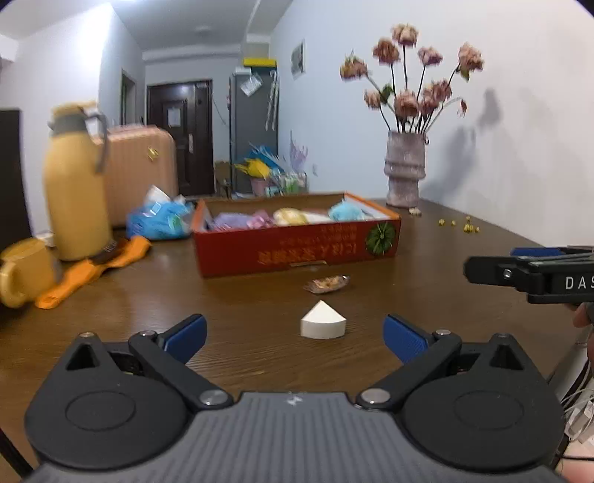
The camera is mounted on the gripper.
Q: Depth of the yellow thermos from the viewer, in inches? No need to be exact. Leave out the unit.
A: 15
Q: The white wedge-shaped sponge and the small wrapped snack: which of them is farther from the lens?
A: small wrapped snack
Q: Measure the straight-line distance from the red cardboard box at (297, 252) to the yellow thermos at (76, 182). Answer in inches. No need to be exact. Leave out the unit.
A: 17
